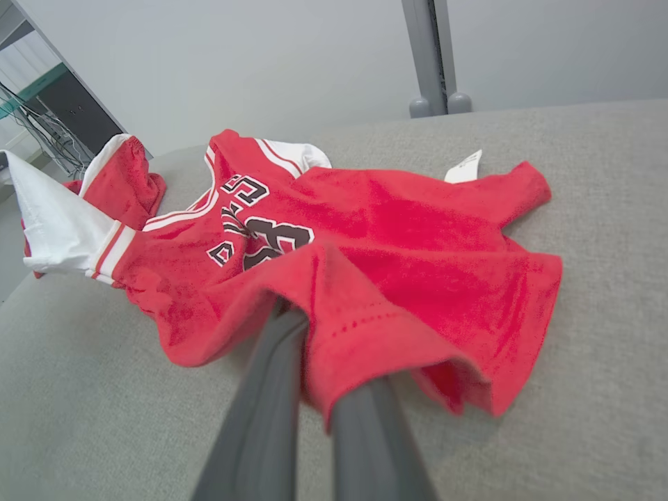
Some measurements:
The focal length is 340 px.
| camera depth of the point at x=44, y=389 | 309 millimetres. |
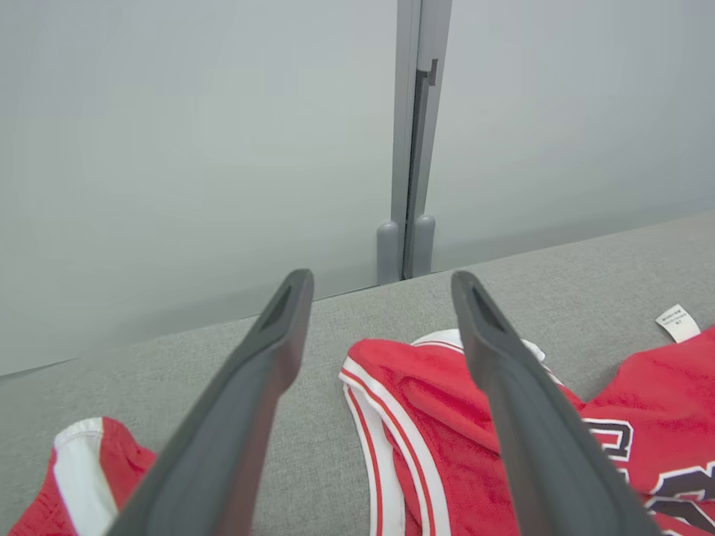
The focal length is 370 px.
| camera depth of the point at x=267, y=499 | 250 millimetres. |
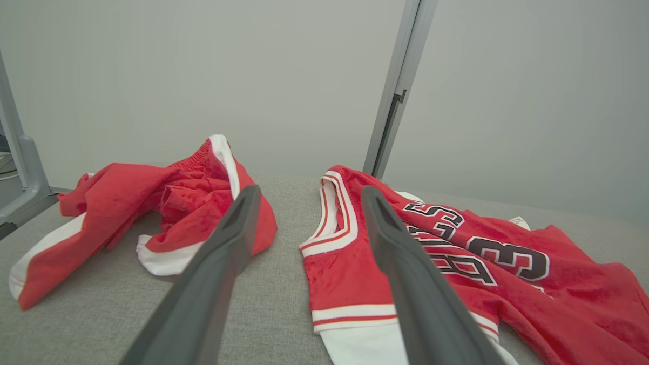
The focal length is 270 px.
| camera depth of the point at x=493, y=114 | 706 millimetres. |
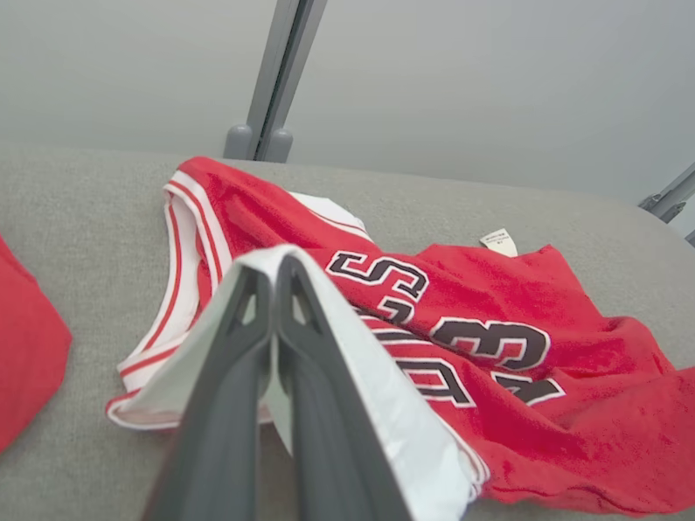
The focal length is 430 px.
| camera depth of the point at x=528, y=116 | 837 millimetres. |
